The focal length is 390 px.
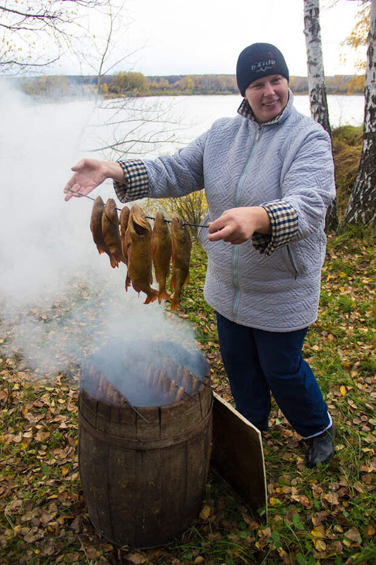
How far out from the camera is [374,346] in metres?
4.85

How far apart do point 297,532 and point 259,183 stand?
7.76ft

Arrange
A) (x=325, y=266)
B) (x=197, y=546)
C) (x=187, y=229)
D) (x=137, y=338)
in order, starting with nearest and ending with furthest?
(x=187, y=229) < (x=197, y=546) < (x=137, y=338) < (x=325, y=266)

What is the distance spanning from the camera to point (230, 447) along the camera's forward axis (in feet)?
9.43

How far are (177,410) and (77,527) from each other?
1.34 m

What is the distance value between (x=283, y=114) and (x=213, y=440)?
7.80 feet

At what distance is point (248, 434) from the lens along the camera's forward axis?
264 cm

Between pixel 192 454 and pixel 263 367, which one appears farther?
pixel 263 367

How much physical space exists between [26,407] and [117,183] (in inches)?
109

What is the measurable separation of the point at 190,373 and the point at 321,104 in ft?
23.4

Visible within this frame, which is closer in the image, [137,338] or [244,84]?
[244,84]

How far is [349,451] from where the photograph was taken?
328 cm

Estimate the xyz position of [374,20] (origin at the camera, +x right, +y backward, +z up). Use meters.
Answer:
(3.22, -6.69, 4.51)

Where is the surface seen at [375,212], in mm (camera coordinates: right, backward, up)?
(3590, -7418, 1328)

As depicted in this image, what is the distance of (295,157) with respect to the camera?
7.16ft

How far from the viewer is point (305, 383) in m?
2.81

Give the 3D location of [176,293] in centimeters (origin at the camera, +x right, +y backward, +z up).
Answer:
(-7, -229, -7)

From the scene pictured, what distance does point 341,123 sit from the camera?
1209 cm

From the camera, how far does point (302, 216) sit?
6.22ft

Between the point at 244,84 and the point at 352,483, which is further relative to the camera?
the point at 352,483

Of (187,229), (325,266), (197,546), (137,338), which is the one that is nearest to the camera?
(187,229)

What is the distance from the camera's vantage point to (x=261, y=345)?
8.83 feet

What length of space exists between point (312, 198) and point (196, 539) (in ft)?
7.66
